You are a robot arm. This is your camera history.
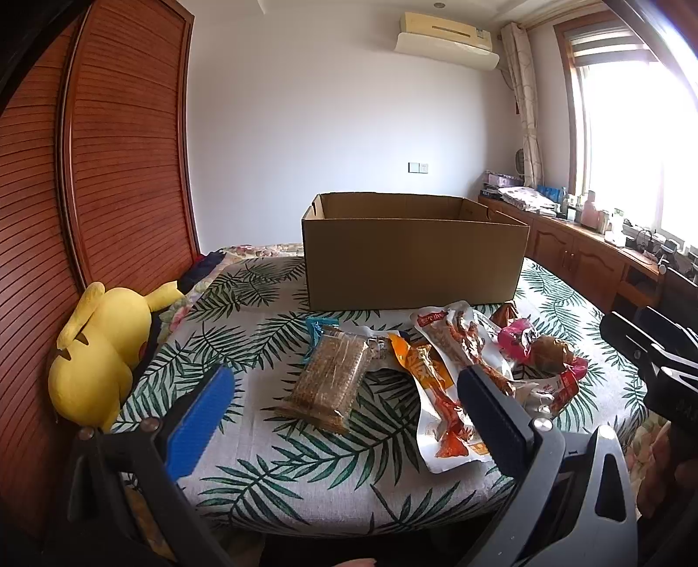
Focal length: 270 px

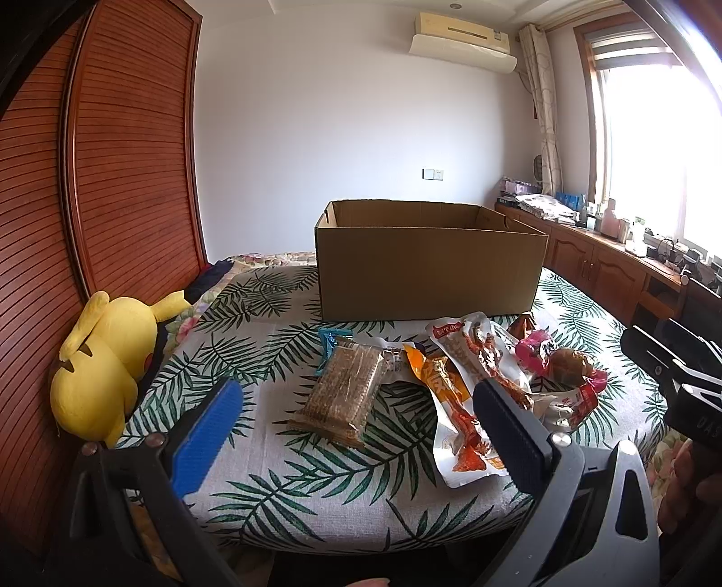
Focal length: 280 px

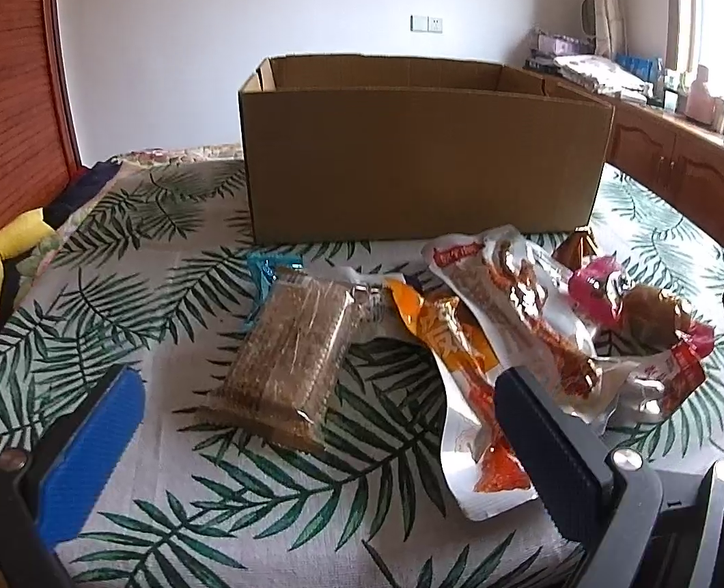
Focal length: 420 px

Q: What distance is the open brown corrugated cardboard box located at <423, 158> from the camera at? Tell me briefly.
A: 289 mm, roughly.
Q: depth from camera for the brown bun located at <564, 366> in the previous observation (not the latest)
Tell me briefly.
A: It's roughly 220 mm from the lens.
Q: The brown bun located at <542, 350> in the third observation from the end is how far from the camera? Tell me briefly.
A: 221 mm.
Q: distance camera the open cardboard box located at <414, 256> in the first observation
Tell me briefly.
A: Around 312 mm.
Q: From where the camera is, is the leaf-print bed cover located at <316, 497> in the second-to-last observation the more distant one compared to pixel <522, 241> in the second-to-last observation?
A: Nope.
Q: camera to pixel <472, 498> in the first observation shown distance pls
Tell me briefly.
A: 124 mm.
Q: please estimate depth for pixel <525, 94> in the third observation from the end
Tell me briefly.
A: It's about 1317 mm away.
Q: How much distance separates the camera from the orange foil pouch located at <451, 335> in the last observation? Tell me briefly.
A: That's 216 mm.
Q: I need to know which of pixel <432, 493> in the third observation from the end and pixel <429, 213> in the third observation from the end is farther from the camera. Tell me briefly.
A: Pixel <429, 213> in the third observation from the end is more distant.
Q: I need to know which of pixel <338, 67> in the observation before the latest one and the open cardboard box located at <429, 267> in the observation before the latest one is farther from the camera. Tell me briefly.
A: My answer is pixel <338, 67> in the observation before the latest one.
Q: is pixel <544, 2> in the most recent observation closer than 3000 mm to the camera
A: Yep.
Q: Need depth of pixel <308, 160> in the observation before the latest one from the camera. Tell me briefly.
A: Pixel <308, 160> in the observation before the latest one sits about 1871 mm away.
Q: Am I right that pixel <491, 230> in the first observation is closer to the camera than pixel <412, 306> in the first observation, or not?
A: Yep.
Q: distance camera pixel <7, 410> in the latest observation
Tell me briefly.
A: 168 mm, roughly.
